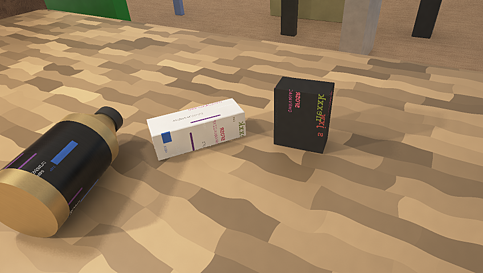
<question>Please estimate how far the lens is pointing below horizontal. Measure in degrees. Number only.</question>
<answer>35</answer>
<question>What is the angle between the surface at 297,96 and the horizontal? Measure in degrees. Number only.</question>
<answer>90</answer>
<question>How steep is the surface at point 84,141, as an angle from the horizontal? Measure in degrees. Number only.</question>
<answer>47</answer>
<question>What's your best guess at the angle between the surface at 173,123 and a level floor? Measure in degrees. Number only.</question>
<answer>0</answer>
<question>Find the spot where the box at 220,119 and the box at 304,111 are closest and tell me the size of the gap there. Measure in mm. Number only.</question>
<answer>36</answer>
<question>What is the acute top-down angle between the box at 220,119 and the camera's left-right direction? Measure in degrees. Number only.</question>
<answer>23</answer>
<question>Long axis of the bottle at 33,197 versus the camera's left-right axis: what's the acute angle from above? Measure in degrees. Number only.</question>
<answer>79</answer>
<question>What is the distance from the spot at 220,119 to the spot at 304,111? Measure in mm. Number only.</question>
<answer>90</answer>
